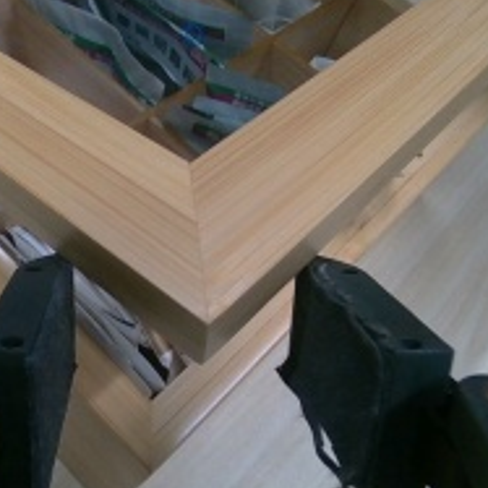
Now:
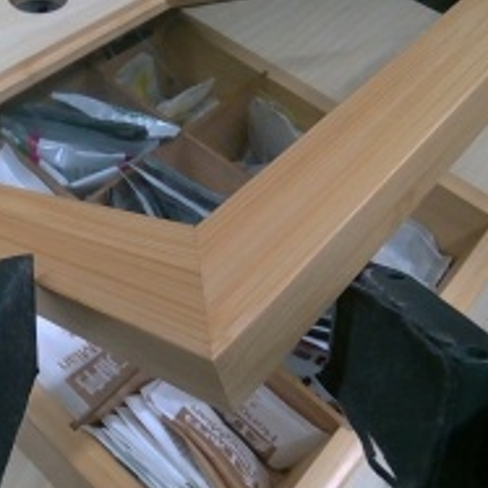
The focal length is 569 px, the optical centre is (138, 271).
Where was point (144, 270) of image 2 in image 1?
moved
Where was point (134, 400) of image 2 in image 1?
hidden
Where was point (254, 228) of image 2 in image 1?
moved
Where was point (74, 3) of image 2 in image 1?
out of view
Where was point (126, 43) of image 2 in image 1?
out of view
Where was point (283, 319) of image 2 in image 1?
moved
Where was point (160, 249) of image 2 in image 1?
moved
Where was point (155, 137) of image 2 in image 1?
out of view
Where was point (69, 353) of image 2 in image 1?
out of view
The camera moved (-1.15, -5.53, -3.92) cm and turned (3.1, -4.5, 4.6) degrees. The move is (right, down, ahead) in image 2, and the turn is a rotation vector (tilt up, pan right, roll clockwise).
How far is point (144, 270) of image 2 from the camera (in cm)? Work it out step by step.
In image 1: it moved, so can't triangulate
Depth by eye ≈ 10.6 cm
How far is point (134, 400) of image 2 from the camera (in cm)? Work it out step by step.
In image 1: hidden, so can't triangulate
Depth by eye ≈ 21.9 cm
